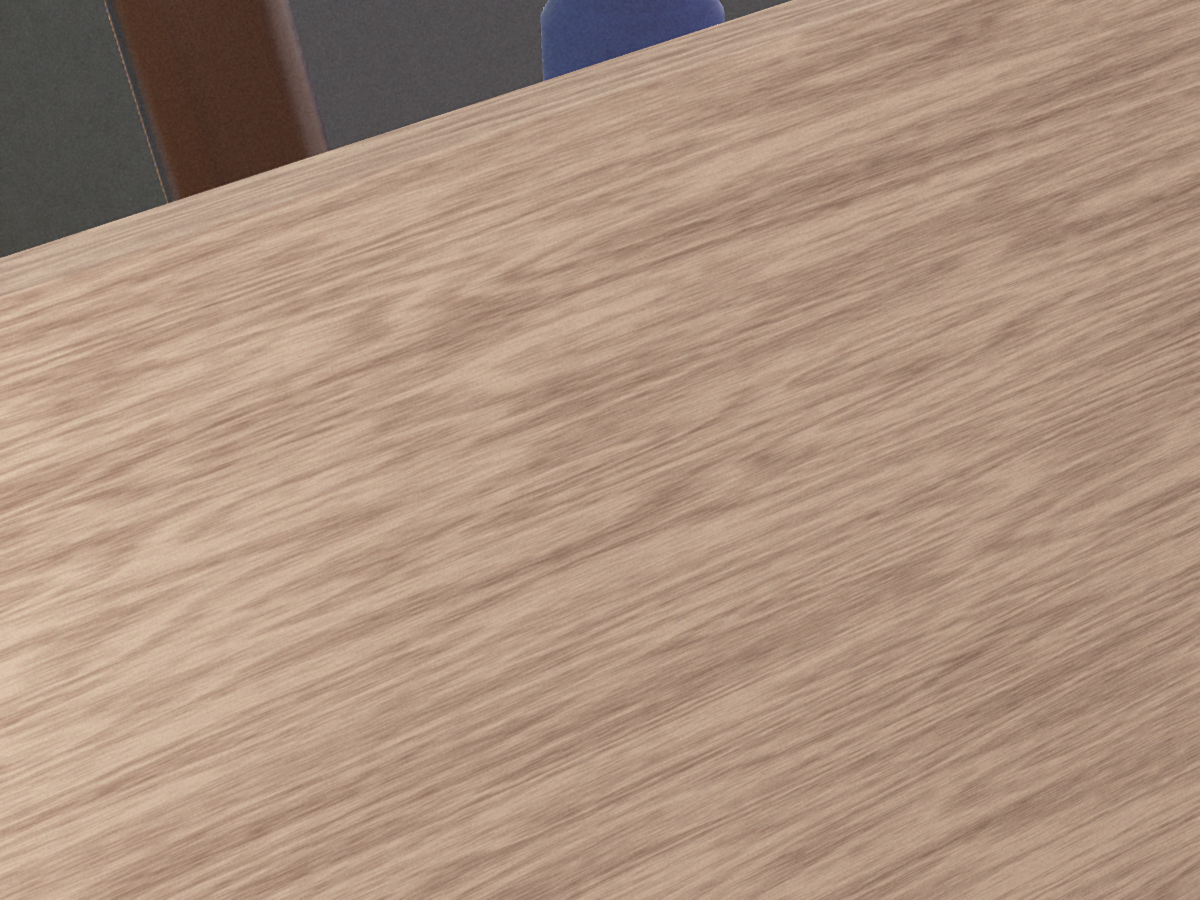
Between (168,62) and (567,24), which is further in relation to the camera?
(567,24)

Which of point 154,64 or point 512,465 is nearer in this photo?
point 512,465

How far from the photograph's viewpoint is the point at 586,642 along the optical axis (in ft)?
3.44

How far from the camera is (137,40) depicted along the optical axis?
1268mm

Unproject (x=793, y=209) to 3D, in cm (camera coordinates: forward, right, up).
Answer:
(103.9, 5.6, 7.0)

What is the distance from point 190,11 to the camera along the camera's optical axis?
1257mm

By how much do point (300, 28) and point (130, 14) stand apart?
1.38 meters

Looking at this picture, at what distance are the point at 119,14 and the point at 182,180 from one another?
66 millimetres

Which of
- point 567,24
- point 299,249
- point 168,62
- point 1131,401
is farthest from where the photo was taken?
point 567,24

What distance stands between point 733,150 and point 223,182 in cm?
32.4

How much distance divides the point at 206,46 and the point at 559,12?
44.6cm

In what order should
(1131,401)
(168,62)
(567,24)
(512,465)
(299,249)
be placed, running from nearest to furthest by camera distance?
(299,249), (512,465), (1131,401), (168,62), (567,24)

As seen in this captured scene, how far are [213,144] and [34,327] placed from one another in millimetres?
405

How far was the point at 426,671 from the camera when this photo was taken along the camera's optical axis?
3.322 feet

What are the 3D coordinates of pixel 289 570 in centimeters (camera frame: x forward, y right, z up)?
(96.6, -8.4, -3.3)

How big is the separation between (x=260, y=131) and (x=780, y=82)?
31.8 centimetres

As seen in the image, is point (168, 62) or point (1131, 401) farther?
point (168, 62)

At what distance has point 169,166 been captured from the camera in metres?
1.30

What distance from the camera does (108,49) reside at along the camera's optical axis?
105.97 inches

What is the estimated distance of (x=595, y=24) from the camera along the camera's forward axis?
5.490 feet

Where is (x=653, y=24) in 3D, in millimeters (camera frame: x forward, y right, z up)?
(1671, 25, 199)

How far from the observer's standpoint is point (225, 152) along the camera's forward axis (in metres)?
1.28

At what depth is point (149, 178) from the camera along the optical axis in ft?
8.88
